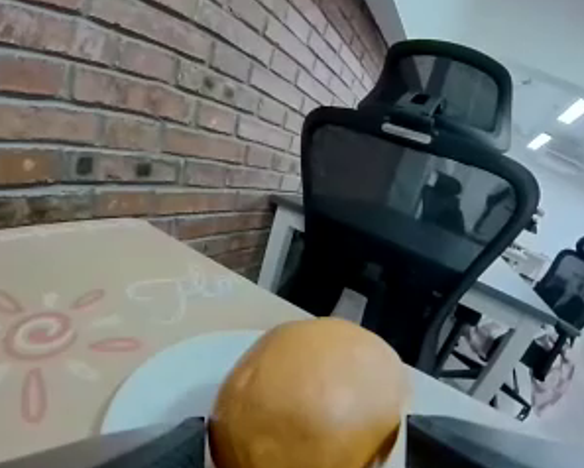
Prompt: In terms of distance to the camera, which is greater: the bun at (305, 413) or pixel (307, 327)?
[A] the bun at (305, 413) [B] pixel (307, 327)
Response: B

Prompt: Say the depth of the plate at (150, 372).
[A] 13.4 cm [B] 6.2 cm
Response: A

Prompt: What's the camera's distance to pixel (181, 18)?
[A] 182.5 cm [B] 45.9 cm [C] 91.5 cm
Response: B

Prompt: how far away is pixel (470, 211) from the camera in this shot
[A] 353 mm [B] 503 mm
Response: B

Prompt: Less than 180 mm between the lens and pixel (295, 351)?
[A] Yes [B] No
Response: A

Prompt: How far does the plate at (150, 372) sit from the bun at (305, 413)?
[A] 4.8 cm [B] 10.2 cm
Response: B

